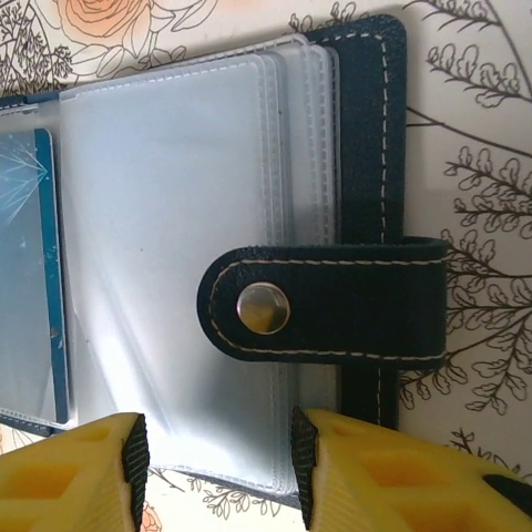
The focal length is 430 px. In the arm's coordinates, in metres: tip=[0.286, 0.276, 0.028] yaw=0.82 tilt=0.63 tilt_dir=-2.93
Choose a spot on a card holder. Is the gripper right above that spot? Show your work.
Card holder: at (361, 133)
Where the gripper would land: (238, 416)
Error right in the image ~ 0.027 m
Error up in the image ~ 0.061 m
Image right, in the arm's axes = (cos(yaw), sin(yaw)) = (cos(0.82), sin(0.82)) = (0.682, 0.731)
Image up, in the arm's axes = (-sin(yaw), cos(yaw)) = (-0.731, 0.682)
Move = error right * image right + error up * image up = 0.027 * (0.682, 0.731) + 0.061 * (-0.731, 0.682) = (-0.026, 0.061) m
New position = tip + move = (0.286, 0.276) + (-0.026, 0.061) = (0.260, 0.337) m
Distance to move = sqrt((-0.026)**2 + 0.061**2) = 0.066 m
Lined up (within 0.02 m)? 0.066 >= 0.02, so no
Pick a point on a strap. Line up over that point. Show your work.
Strap: at (334, 303)
Where the gripper would land: (238, 416)
Error right in the image ~ 0.025 m
Error up in the image ~ 0.030 m
Image right, in the arm's axes = (cos(yaw), sin(yaw)) = (cos(0.82), sin(0.82)) = (0.682, 0.731)
Image up, in the arm's axes = (-sin(yaw), cos(yaw)) = (-0.731, 0.682)
Move = error right * image right + error up * image up = 0.025 * (0.682, 0.731) + 0.030 * (-0.731, 0.682) = (-0.005, 0.039) m
New position = tip + move = (0.286, 0.276) + (-0.005, 0.039) = (0.281, 0.315) m
Distance to move = sqrt((-0.005)**2 + 0.039**2) = 0.039 m
Lined up to begin with (within 0.02 m)? 0.039 >= 0.02, so no
